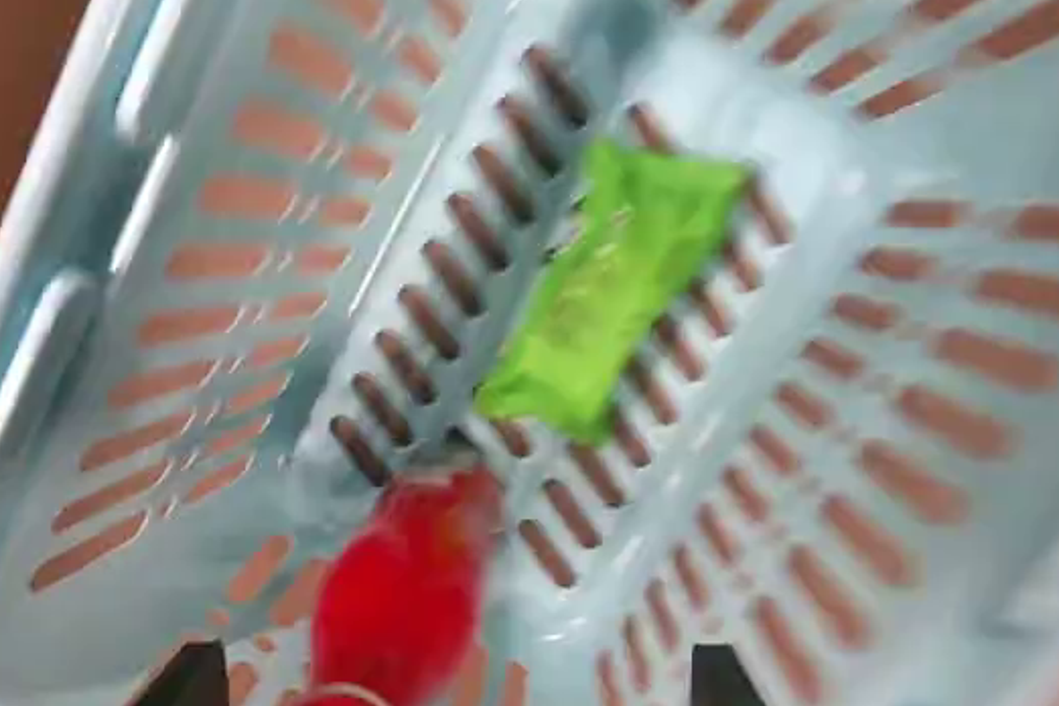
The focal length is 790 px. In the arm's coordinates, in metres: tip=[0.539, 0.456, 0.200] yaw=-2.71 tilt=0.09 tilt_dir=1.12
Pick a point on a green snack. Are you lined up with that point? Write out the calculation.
Green snack: at (611, 283)
Spot straight below the gripper: (518, 429)
Gap right in the picture ≈ 0.036 m
Gap up in the picture ≈ 0.065 m
Picture right, in the arm's axes = (cos(yaw), sin(yaw)) = (cos(-2.71), sin(-2.71)) = (-0.908, -0.418)
Picture up, in the arm's axes = (-sin(yaw), cos(yaw)) = (0.418, -0.908)
Move = gap right × picture right + gap up × picture up = 0.036 × (-0.908, -0.418) + 0.065 × (0.418, -0.908) = (-0.006, -0.074) m
New position = tip + move = (0.539, 0.456) + (-0.006, -0.074) = (0.533, 0.382) m
Distance to move = √((-0.006)² + (-0.074)²) = 0.074 m
Lined up (within 0.02 m)? 0.074 ≥ 0.02, so no
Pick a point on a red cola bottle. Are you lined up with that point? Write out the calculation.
Red cola bottle: at (386, 601)
Spot straight below the gripper: (518, 429)
Gap right in the picture ≈ -0.029 m
Gap up in the picture ≈ -0.017 m
Picture right, in the arm's axes = (cos(yaw), sin(yaw)) = (cos(-2.71), sin(-2.71)) = (-0.908, -0.418)
Picture up, in the arm's axes = (-sin(yaw), cos(yaw)) = (0.418, -0.908)
Move = gap right × picture right + gap up × picture up = -0.029 × (-0.908, -0.418) + (-0.017) × (0.418, -0.908) = (0.019, 0.028) m
New position = tip + move = (0.539, 0.456) + (0.019, 0.028) = (0.558, 0.484) m
Distance to move = √(0.019² + 0.028²) = 0.034 m
Lined up (within 0.02 m)? 0.034 ≥ 0.02, so no
